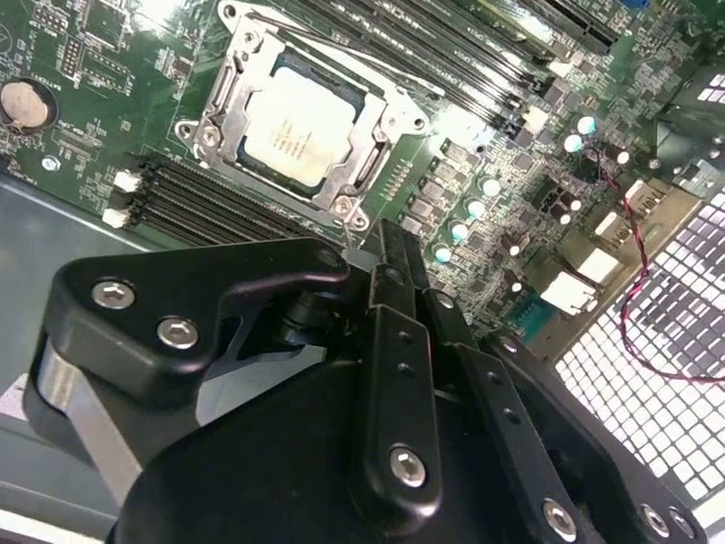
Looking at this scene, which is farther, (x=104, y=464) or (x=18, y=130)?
(x=18, y=130)

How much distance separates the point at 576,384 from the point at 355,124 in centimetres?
16.0

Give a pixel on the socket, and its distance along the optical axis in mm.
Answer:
(297,127), 204 mm

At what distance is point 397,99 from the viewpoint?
20.5 cm

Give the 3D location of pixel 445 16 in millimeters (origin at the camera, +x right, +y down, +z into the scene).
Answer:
(36, -108, 189)

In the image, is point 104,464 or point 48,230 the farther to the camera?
point 48,230

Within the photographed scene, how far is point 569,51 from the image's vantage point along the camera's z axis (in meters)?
0.197

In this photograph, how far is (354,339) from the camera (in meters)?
0.104

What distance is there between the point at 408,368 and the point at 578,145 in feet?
0.562

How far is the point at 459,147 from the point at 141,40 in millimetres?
150

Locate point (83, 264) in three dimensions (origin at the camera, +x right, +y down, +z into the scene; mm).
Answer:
(-46, -1, 73)

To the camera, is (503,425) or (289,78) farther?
(289,78)

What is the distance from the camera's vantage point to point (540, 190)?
0.226 metres

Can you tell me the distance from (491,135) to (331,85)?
0.259 feet

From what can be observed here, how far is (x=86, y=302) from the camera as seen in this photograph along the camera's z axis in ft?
0.221

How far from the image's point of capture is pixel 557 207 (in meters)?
0.225

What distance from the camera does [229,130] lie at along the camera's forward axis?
20.6 centimetres

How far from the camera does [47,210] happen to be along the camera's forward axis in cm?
22.4
